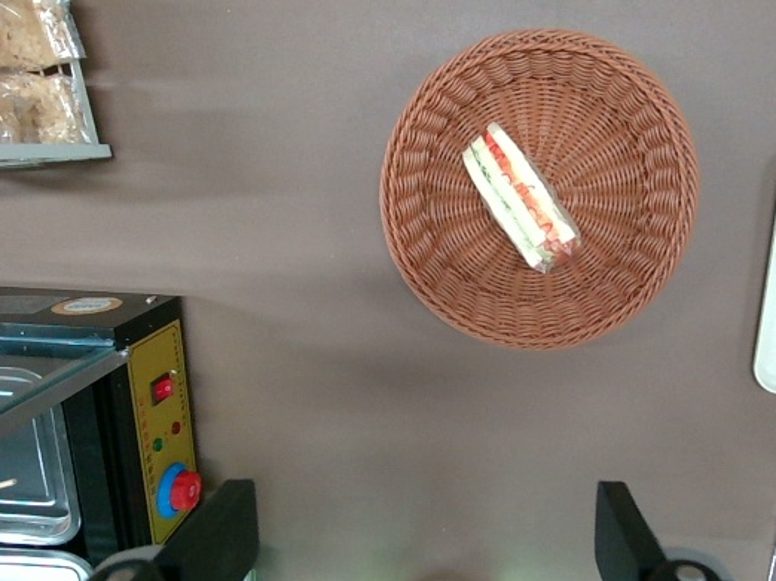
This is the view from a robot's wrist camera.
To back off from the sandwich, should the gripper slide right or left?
left
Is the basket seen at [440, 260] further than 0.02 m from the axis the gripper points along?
Yes
